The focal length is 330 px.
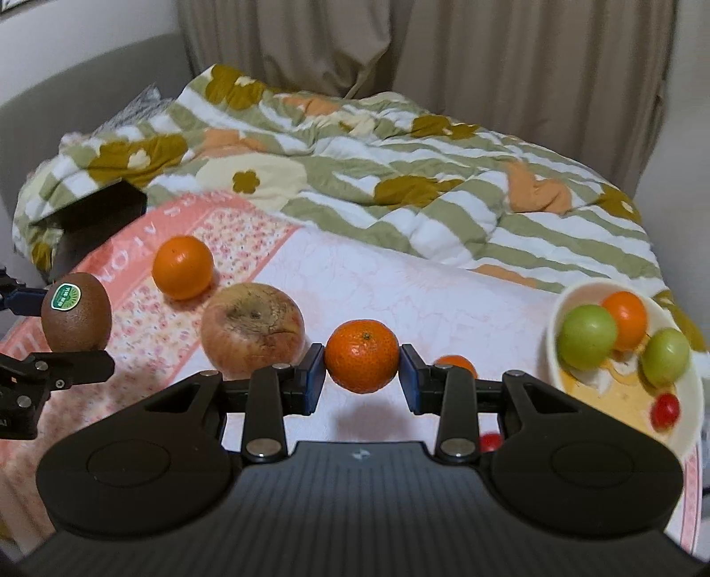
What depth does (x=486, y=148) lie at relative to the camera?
93.3cm

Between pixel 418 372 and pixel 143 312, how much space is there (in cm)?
26.8

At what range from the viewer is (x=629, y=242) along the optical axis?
639 millimetres

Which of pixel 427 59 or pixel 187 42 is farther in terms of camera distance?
pixel 187 42

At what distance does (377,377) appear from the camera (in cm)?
12.7

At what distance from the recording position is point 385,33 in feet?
3.19

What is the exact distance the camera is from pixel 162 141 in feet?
2.70

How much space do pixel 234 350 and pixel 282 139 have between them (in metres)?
0.83

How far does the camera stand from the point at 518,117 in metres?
1.12

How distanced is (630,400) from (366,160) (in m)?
0.75

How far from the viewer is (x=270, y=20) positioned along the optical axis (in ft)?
3.42

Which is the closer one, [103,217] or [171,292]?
[171,292]

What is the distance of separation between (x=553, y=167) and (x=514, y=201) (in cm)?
37.5

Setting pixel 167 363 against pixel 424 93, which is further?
pixel 424 93

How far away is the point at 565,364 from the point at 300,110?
3.300 feet

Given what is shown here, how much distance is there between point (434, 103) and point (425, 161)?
590mm

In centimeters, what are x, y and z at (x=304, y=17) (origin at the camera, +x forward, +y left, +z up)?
(100.9, 21.7, 100.5)

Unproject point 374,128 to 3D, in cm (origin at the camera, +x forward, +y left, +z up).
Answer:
(98.0, -4.6, 45.7)

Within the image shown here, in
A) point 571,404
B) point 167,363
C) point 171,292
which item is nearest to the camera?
point 571,404

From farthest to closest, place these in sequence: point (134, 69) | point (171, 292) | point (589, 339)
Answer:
point (134, 69)
point (171, 292)
point (589, 339)

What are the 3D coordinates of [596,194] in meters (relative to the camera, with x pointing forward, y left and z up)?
(0.789, -0.708, 0.235)

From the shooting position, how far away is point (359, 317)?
0.27 m

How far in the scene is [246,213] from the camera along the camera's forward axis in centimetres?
36.5
